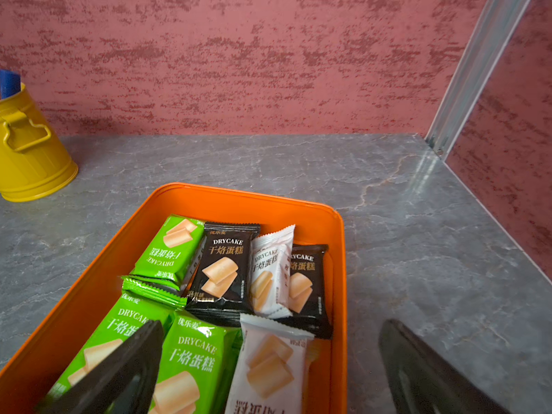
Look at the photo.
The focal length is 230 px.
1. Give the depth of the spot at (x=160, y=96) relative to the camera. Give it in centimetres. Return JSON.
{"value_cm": 40.6}
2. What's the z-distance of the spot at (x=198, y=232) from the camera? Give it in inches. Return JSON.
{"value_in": 9.0}
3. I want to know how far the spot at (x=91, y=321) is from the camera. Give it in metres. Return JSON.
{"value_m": 0.177}
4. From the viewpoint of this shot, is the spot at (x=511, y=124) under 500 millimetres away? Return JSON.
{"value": true}
